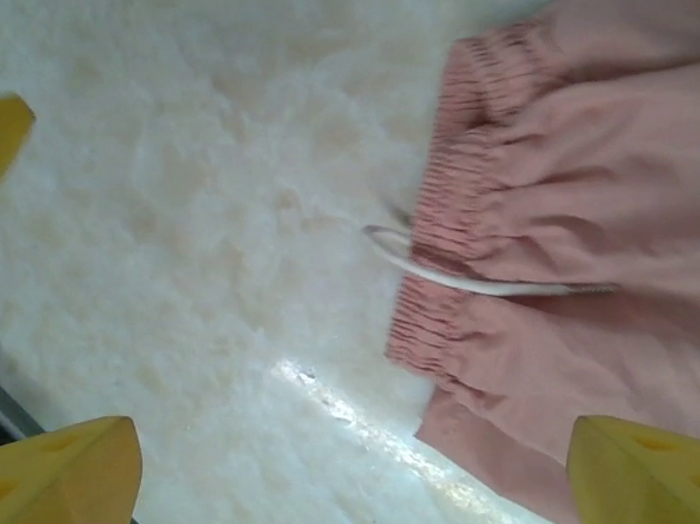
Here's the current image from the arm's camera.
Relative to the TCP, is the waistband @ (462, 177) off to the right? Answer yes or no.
Yes.
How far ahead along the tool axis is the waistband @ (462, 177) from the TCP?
164 mm.
